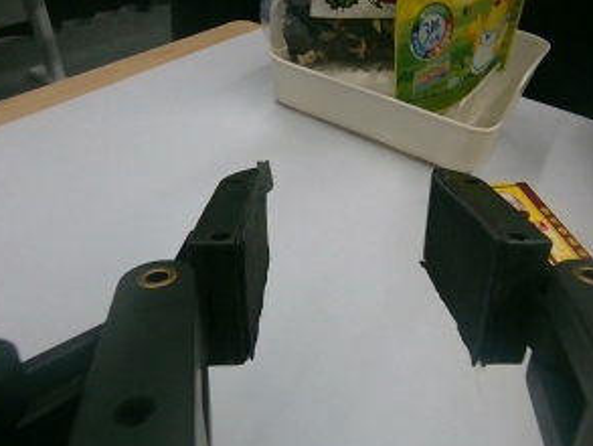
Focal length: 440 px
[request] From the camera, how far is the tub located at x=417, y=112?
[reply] It's 357 mm away.
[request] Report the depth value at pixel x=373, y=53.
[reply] Around 426 mm.
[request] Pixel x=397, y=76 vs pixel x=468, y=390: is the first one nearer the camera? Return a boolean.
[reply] False
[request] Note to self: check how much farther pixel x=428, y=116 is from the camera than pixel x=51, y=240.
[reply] 68 mm farther.
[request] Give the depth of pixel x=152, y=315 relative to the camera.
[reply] 68 mm or so.
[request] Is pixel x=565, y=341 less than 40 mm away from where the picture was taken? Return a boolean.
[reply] False
